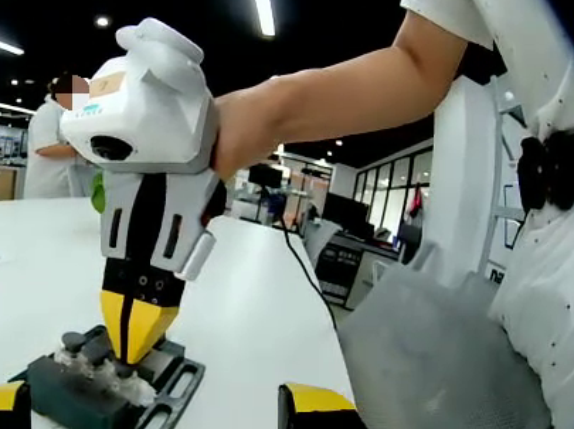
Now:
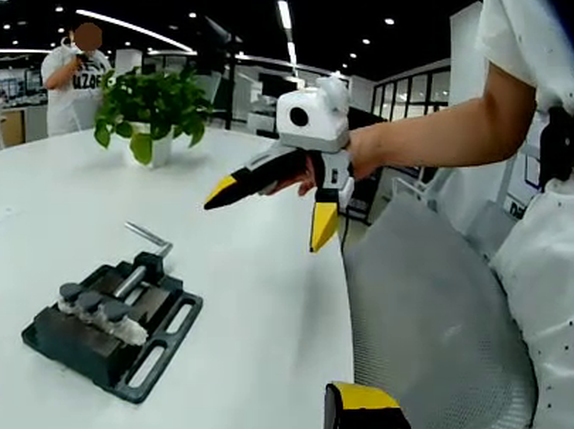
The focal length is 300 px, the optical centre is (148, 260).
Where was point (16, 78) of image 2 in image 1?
[13, 137]
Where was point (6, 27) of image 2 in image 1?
[13, 83]
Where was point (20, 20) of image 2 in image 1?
[28, 78]
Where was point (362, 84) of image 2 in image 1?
[345, 171]
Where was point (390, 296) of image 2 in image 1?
[388, 360]
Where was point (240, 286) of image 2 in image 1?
[238, 357]
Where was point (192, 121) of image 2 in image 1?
hidden
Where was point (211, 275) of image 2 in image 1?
[209, 345]
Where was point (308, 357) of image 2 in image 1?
hidden
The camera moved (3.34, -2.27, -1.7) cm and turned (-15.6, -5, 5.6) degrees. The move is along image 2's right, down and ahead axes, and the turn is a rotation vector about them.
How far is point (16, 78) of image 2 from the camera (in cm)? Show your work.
Same point in image 1: (13, 137)
Lens distortion: too large to triangulate
Depth by eye ≈ 426.6 cm
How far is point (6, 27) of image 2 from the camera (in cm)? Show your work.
Same point in image 1: (13, 83)
Lens distortion: too large to triangulate
Depth by eye ≈ 357.4 cm
